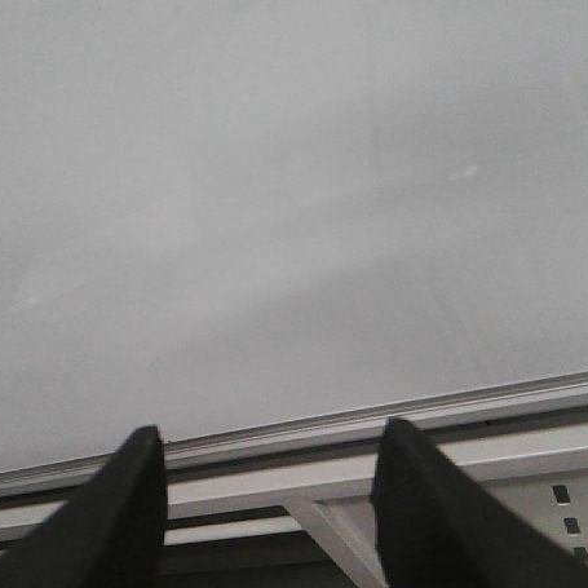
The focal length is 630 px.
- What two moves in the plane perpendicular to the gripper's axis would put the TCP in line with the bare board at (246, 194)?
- In the gripper's frame, pointing the fingers straight at the bare board at (246, 194) calls for a shift of 9 mm left and 26 mm up.
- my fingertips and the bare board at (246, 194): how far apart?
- From the fingertips, the distance to the bare board at (246, 194) comes to 128 mm.
